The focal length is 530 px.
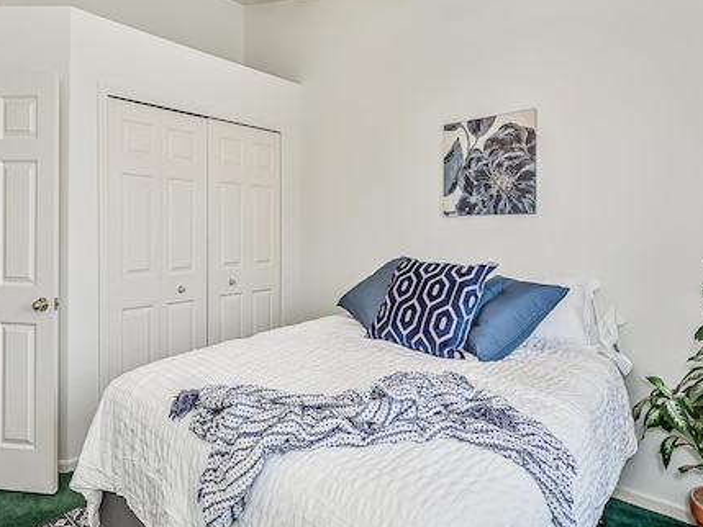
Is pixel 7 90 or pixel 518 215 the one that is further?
pixel 518 215

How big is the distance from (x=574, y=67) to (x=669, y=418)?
5.59 ft

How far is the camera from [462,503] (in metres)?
1.16

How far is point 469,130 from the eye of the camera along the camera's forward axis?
10.2 ft

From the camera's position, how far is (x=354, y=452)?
134 cm

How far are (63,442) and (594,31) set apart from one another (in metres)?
3.43

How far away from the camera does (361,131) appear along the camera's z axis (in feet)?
11.7

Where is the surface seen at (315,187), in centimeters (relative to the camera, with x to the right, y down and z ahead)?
(-27, -55, 380)

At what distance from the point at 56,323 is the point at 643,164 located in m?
2.93

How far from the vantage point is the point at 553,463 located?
1386 millimetres

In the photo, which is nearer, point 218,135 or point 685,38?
point 685,38

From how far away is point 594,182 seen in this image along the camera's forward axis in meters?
2.79

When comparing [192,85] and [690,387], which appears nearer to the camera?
[690,387]

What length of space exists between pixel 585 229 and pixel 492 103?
86 cm

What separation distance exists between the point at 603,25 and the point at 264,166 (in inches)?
83.8

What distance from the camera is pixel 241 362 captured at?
2063 millimetres

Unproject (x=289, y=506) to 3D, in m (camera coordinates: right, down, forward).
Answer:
(-0.15, 0.55, 1.22)

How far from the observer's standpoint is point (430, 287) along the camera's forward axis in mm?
2557

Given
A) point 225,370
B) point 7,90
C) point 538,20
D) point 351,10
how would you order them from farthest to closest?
1. point 351,10
2. point 538,20
3. point 7,90
4. point 225,370

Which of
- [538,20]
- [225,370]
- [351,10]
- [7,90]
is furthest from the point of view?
[351,10]

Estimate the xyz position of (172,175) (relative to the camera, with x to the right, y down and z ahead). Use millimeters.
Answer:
(-1077, -528, 3094)

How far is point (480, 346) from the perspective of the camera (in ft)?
7.64

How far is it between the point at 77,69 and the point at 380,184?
74.5 inches
